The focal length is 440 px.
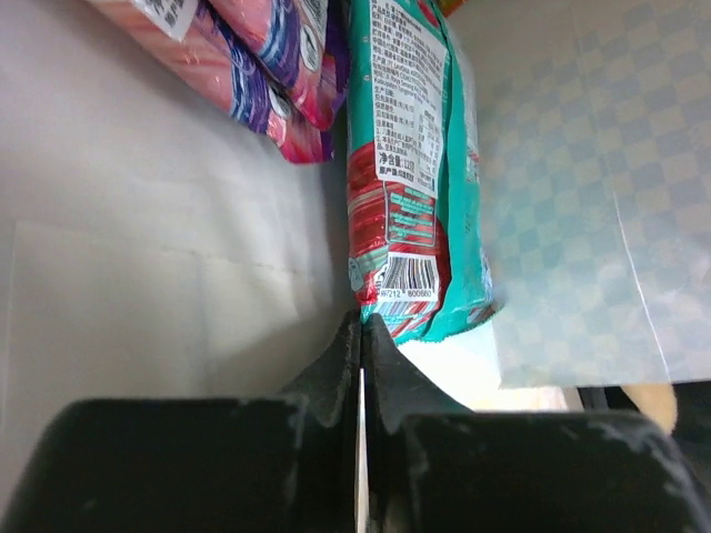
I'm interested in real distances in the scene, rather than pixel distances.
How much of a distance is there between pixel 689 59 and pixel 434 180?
12.7 centimetres

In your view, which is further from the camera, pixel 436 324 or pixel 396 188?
pixel 436 324

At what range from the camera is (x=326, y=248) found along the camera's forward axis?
0.149 metres

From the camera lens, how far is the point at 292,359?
0.421ft

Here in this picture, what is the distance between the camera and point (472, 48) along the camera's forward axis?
0.813 feet

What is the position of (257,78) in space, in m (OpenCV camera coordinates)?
(-0.029, -0.052, 0.119)

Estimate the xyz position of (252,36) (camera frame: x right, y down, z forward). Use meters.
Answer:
(-0.027, -0.058, 0.107)

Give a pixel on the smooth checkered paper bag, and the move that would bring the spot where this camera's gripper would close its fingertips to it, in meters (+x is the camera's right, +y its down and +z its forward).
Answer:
(578,222), offset (0.103, -0.040, 0.057)

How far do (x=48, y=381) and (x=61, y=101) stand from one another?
0.194 feet

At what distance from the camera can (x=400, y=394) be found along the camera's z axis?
0.080 m

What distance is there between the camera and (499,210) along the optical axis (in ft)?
0.770

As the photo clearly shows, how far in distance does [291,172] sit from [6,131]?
7.5cm

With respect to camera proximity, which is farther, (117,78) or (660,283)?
(660,283)

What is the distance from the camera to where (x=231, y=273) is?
118mm

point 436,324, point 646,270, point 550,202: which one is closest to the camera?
point 436,324

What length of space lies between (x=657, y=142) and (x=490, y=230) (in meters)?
0.085

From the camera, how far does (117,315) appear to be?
0.307 ft

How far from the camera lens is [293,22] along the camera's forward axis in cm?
11.8
